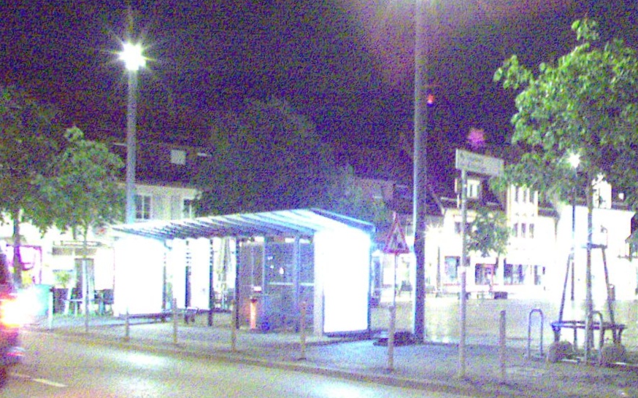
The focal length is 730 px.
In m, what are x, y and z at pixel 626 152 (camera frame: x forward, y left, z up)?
(11.09, -4.88, 0.74)

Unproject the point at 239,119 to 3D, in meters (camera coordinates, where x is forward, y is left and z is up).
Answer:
(35.19, 3.53, 3.50)

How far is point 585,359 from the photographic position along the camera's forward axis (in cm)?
1075

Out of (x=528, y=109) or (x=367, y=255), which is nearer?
(x=528, y=109)

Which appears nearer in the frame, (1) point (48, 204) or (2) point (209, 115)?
(1) point (48, 204)

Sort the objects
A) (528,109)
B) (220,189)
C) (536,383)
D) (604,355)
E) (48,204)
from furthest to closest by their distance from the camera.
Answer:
(220,189)
(48,204)
(528,109)
(604,355)
(536,383)

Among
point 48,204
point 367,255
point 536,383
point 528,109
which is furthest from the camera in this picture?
point 48,204

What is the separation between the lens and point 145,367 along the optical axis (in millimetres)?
12161

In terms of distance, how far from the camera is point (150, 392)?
9340 mm

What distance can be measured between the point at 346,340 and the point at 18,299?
7650mm

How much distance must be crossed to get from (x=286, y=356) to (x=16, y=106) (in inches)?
841

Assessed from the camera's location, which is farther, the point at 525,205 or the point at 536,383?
the point at 525,205

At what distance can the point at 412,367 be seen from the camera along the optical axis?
10.6m

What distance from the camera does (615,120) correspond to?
11.0 meters

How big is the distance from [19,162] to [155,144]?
1581 cm

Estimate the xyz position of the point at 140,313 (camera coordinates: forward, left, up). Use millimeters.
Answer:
(21044, 4876, -3114)

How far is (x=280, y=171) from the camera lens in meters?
33.2

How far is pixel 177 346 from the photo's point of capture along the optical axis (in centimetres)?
1481

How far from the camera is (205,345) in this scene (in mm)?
14856

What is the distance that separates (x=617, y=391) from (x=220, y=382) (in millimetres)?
5260

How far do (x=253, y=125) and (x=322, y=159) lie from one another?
3932 millimetres

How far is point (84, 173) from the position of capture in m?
26.5

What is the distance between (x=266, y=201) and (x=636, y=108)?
75.4 feet
